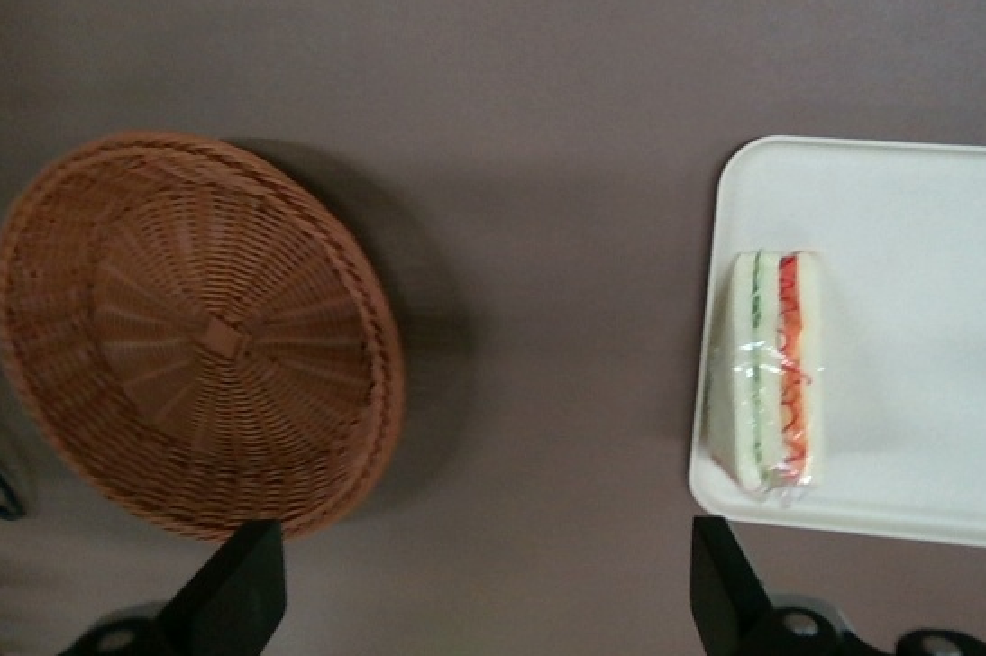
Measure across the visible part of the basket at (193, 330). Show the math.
Real size ≈ 28.8 cm
Opposite edges: (38, 177), (359, 498)
Size in pixels = sqrt((359 - 38)^2 + (498 - 177)^2) = 454 px
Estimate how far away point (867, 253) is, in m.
0.44
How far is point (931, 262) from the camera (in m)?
0.43
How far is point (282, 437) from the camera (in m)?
0.52
